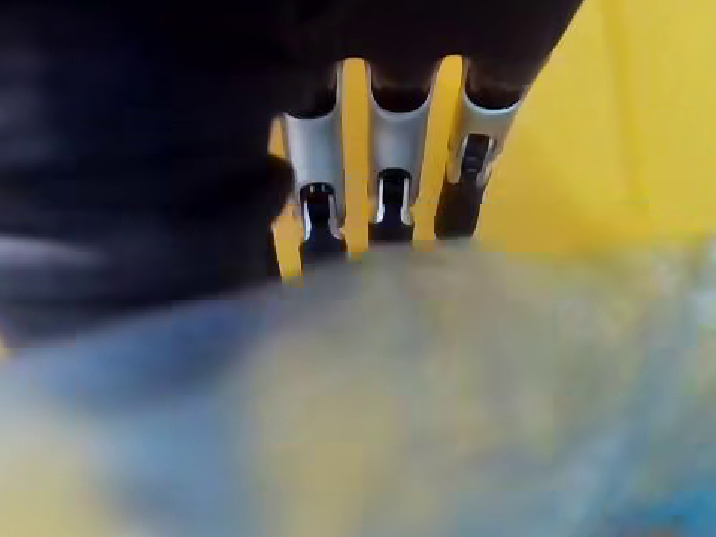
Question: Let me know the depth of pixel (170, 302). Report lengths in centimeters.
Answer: 6.9

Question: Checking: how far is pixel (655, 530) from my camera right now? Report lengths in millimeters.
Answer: 161

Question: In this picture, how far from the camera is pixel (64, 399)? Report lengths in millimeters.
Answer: 99

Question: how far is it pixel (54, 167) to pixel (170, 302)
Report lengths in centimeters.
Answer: 2.7

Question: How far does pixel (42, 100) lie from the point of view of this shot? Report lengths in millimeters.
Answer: 43

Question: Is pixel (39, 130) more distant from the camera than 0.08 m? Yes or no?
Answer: No

